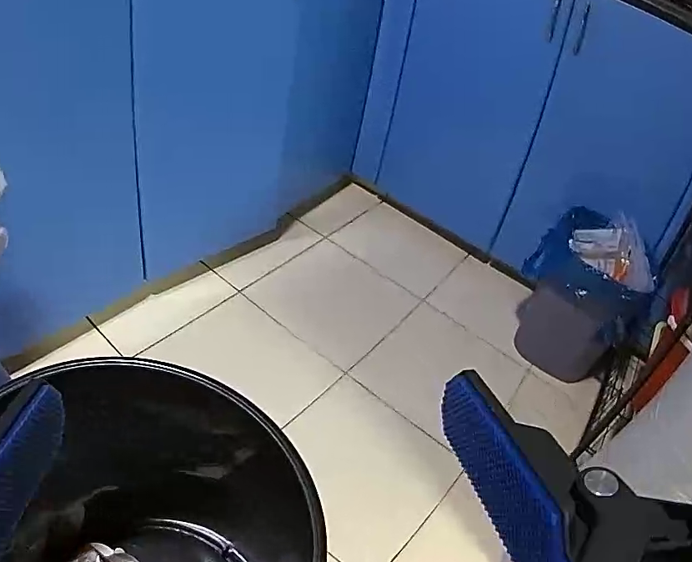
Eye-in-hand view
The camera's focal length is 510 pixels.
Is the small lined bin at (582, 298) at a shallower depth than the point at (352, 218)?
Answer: Yep.
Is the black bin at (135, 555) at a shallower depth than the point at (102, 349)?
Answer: Yep.
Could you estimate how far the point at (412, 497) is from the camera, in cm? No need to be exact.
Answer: 81 centimeters.
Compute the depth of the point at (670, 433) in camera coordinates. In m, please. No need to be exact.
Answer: 0.49 meters.
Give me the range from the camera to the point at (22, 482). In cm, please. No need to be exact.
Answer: 8 centimeters.
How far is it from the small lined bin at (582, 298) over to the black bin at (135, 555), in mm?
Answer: 867 millimeters.
